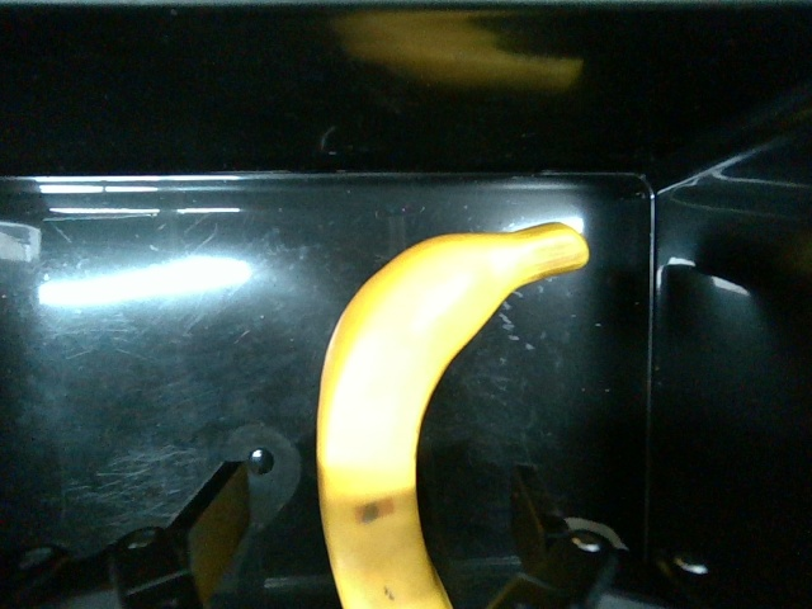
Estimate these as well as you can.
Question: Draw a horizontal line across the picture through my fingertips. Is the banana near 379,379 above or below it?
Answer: above

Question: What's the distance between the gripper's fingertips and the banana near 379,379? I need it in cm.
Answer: 4.5 centimeters

